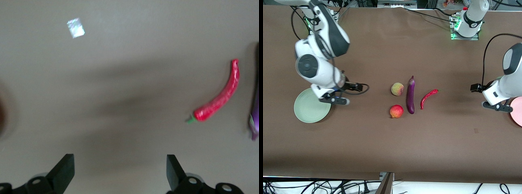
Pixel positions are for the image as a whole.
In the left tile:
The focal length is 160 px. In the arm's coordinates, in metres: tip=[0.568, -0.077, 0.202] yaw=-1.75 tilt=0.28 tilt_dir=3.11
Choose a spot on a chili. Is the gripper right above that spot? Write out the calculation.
Chili: pixel (218, 99)
Going straight down, the gripper lands at: (122, 93)
Gap right in the picture ~ 0.225 m
Gap up in the picture ~ -0.017 m
Picture right, in the arm's axes = (cos(yaw), sin(yaw)) = (cos(-1.75), sin(-1.75)) = (-0.178, -0.984)
Picture up, in the arm's axes = (-sin(yaw), cos(yaw)) = (0.984, -0.178)
Move = gap right * picture right + gap up * picture up = 0.225 * (-0.178, -0.984) + (-0.017) * (0.984, -0.178) = (-0.057, -0.218) m
Goal = tip + move = (0.568, -0.077) + (-0.057, -0.218) = (0.511, -0.295) m
Distance to move = sqrt((-0.057)**2 + (-0.218)**2) = 0.225 m
Lined up (within 0.02 m)? 0.225 >= 0.02, so no
